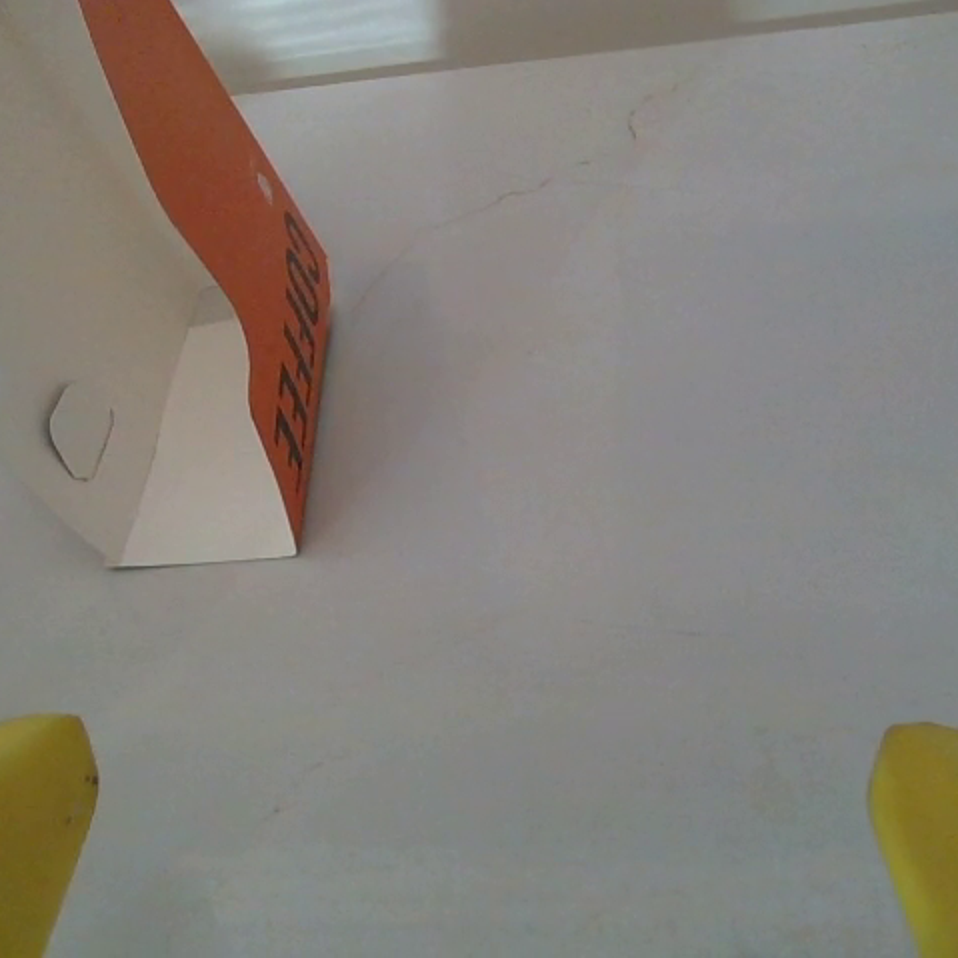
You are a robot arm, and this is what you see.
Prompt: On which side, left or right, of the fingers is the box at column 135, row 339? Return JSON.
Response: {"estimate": "left"}

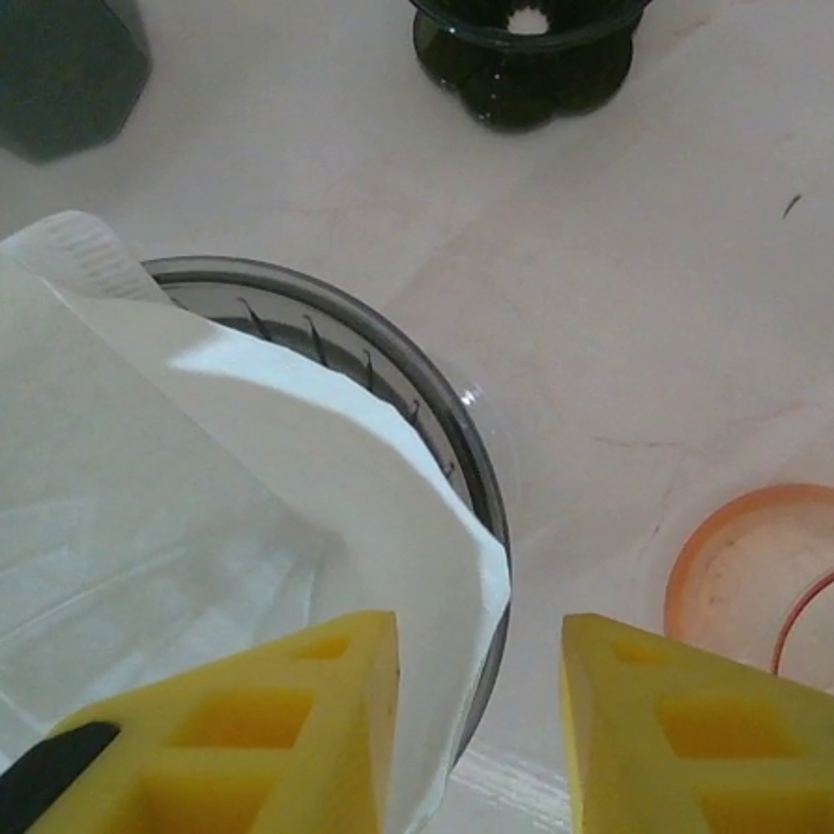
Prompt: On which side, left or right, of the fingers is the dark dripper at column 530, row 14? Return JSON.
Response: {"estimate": "right"}

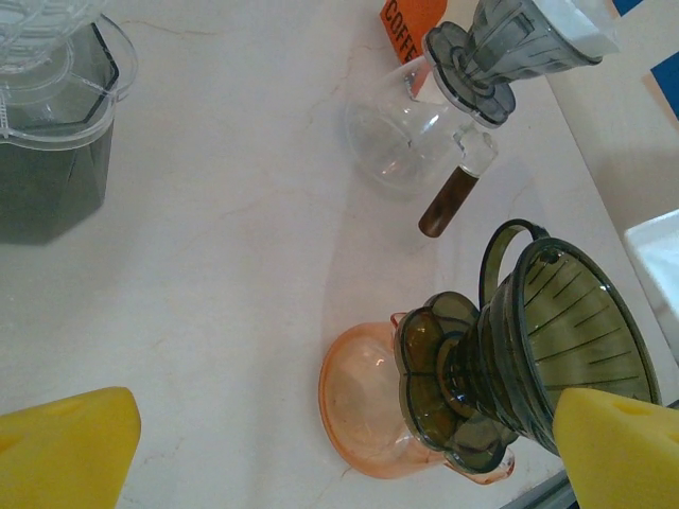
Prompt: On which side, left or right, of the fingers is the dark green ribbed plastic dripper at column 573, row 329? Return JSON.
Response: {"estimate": "right"}

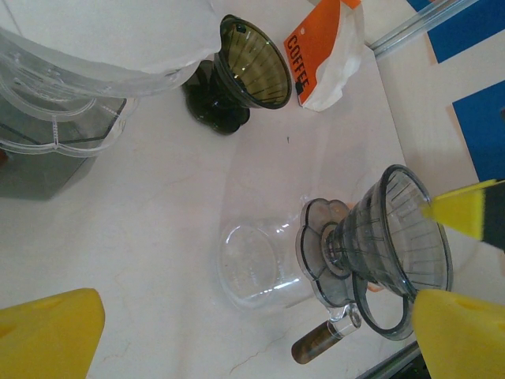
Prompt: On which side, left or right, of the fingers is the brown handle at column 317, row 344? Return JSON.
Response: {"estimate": "right"}

